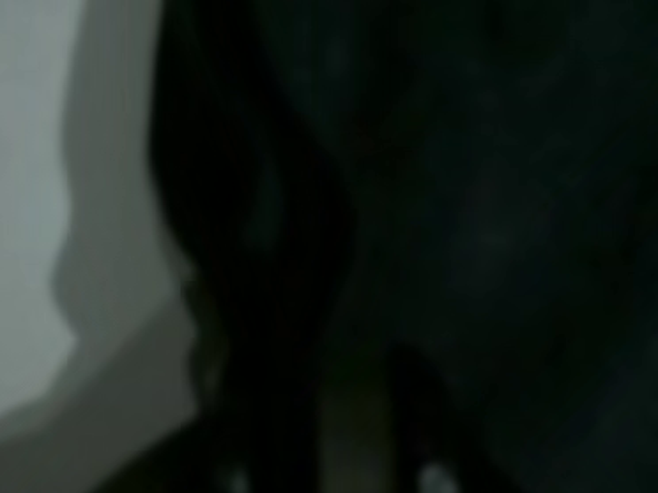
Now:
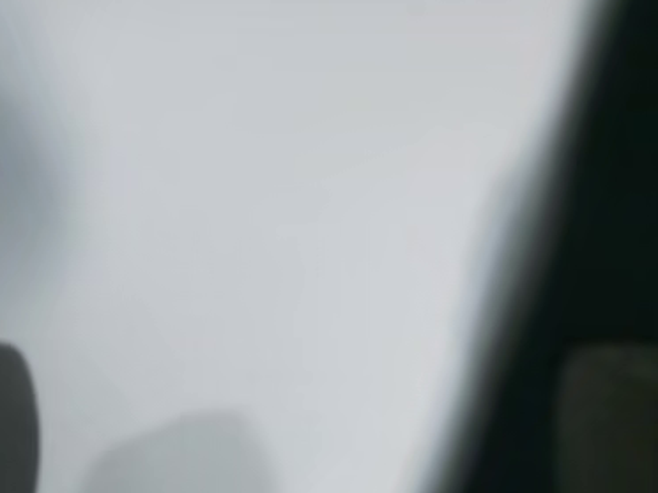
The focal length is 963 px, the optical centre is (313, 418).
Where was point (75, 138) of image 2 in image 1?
out of view
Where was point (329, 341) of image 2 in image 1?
out of view
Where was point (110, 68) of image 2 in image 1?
out of view
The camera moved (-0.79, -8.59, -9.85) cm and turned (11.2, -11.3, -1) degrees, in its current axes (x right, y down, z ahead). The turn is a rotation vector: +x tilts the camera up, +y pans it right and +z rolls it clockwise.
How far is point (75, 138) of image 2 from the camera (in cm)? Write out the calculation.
Match in image 1: out of view, so can't triangulate
Depth ≈ 18.4 cm
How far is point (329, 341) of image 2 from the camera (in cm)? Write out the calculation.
Match in image 1: out of view, so can't triangulate
Depth ≈ 19.4 cm
